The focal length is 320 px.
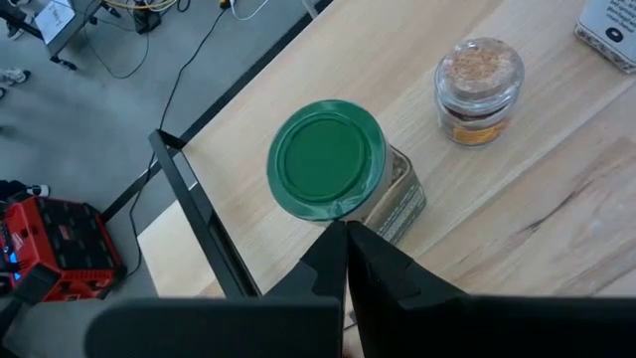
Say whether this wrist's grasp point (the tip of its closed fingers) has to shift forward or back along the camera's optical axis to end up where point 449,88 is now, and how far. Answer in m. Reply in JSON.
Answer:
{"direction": "forward", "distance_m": 0.043}

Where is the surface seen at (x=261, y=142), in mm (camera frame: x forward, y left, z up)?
(254, 46, 31)

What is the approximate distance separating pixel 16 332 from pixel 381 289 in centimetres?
255.5

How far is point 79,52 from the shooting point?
2288 millimetres

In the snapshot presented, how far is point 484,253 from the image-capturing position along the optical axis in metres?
0.30

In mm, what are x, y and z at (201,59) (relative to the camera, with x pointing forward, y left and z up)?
(1785, 662, 682)

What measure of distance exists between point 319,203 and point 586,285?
11.39 inches

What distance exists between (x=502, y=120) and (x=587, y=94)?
0.193 feet

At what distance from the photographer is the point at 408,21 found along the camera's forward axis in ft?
0.75

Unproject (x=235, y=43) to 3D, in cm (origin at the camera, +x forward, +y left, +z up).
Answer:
(171.1, 45.4, 73.9)

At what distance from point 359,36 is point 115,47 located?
247.8 centimetres

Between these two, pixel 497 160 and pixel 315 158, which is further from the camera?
pixel 497 160

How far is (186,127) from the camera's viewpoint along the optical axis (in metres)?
1.69

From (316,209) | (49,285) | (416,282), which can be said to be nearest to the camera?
(416,282)

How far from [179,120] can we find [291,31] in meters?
0.76

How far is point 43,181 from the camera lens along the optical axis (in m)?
2.08

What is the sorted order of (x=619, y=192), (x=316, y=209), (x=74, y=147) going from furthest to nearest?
(x=74, y=147) → (x=619, y=192) → (x=316, y=209)

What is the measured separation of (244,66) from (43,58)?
1956mm

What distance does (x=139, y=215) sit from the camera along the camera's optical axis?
165.7cm

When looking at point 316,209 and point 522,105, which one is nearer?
point 316,209

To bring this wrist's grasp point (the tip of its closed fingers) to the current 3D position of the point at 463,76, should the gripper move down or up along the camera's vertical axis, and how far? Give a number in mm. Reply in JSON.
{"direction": "up", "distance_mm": 68}

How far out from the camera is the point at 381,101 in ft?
0.73

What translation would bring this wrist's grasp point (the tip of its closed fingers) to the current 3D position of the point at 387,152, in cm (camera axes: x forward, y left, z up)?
(0.1, -1.3, 2.9)

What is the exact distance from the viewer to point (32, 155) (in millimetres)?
2201

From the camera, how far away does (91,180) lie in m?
1.89

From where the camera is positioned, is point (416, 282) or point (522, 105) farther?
point (522, 105)

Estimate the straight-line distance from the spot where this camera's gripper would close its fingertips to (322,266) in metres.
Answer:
0.04
